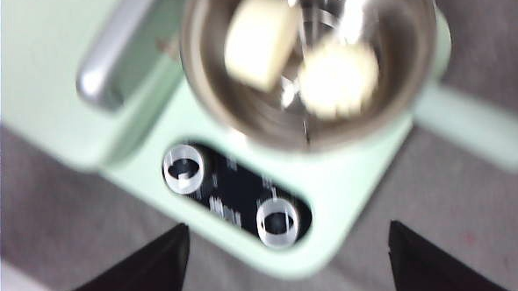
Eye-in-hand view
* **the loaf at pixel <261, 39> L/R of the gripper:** left
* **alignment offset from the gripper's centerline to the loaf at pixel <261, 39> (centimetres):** left by 2, then up by 4
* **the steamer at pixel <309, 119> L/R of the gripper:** right
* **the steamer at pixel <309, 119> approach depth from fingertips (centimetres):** 15
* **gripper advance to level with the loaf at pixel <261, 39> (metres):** 0.16
